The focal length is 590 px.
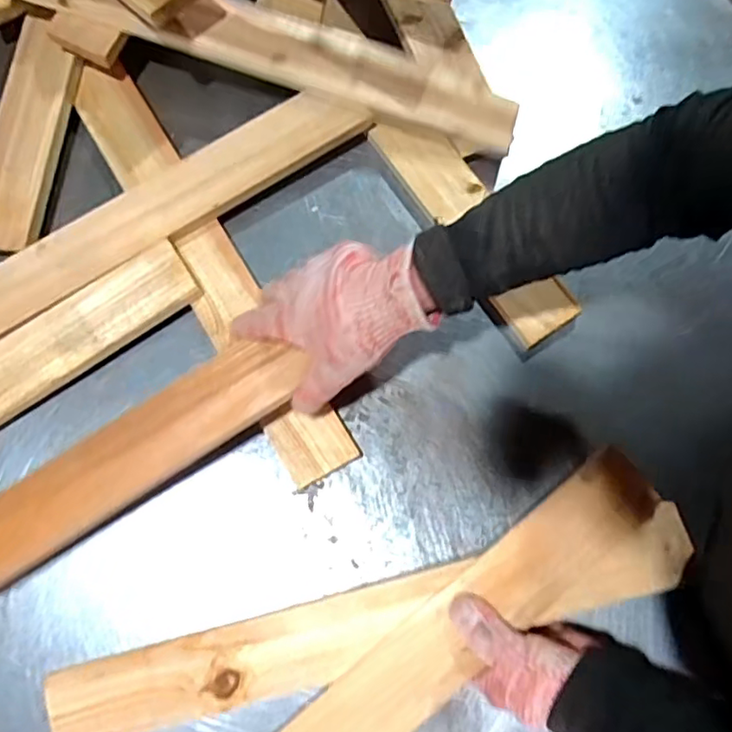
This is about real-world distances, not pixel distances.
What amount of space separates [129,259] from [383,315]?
253mm

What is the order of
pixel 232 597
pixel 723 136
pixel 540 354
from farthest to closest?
1. pixel 540 354
2. pixel 232 597
3. pixel 723 136

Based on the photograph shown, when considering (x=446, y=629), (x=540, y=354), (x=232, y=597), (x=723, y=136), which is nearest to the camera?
(x=723, y=136)

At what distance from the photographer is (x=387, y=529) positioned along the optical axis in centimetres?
49.3

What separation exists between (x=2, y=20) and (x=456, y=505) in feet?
2.058

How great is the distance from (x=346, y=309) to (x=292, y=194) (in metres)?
0.209

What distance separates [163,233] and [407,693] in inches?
16.71

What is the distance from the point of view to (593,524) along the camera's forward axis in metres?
0.438

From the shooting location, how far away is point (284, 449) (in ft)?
1.632

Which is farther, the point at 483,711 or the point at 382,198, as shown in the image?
the point at 382,198

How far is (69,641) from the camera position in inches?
18.81

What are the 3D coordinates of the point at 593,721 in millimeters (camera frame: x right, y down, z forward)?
(143, 221, 359)

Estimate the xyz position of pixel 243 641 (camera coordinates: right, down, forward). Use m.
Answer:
(-0.092, 0.209, 0.449)

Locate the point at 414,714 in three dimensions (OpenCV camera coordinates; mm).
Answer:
(36, 250, 419)

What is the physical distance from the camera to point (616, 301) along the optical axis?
533mm

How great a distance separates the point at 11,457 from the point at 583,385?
0.502m

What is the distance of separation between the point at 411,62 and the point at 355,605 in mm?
490

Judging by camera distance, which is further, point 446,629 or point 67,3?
point 67,3

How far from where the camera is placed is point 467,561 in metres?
0.461

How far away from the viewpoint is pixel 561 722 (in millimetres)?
370

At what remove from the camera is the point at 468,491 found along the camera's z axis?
0.499 m

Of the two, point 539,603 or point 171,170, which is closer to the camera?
point 539,603

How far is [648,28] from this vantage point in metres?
0.629
